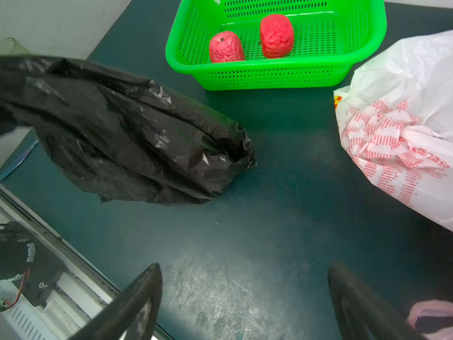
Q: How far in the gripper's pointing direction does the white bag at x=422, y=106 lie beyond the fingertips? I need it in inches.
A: 8.2 in
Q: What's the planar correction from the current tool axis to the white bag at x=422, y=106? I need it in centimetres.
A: 24.8 cm right, 4.0 cm up
